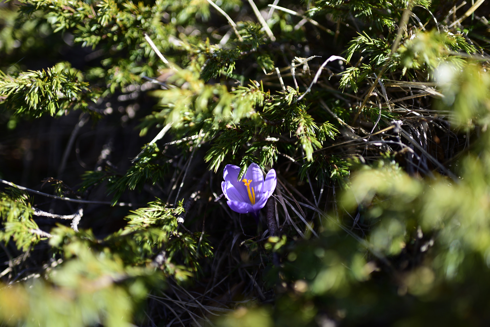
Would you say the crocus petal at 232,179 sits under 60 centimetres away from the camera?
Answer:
Yes.
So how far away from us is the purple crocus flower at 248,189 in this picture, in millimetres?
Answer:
256 millimetres.
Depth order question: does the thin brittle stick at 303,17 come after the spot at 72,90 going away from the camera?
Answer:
Yes.
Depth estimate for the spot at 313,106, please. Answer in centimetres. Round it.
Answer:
30 centimetres.
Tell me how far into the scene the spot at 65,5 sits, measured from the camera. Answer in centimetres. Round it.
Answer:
28 centimetres.
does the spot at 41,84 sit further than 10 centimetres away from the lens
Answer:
Yes.
